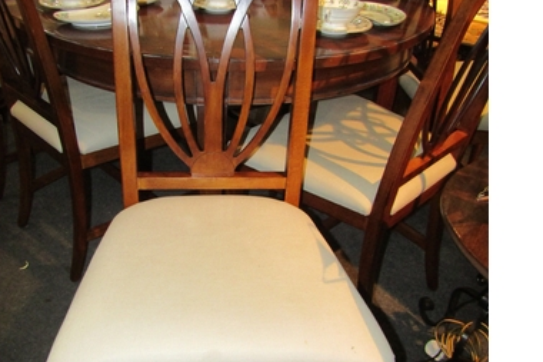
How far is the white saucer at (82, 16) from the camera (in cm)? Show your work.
Edges: (54, 17), (111, 8)
Physical size ≈ 14.5 cm
Apparent size = √((111 − 54)² + (17 − 8)²) = 58 px
Focal length ≈ 480 px
Distance = focal length × physical size / apparent size = 480 × 14.5 / 58 = 120.0 cm
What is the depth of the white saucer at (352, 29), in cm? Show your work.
Edges: (319, 33), (371, 22)
Physical size ≈ 13.2 cm
Apparent size = √((371 − 319)² + (33 − 22)²) = 53 px
Distance = focal length × physical size / apparent size = 480 × 13.2 / 53 = 119.5 cm
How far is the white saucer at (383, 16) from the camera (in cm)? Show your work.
Edges: (360, 11), (405, 19)
Physical size ≈ 12.6 cm
Apparent size = √((405 − 360)² + (19 − 11)²) = 46 px
Distance = focal length × physical size / apparent size = 480 × 12.6 / 46 = 131.5 cm
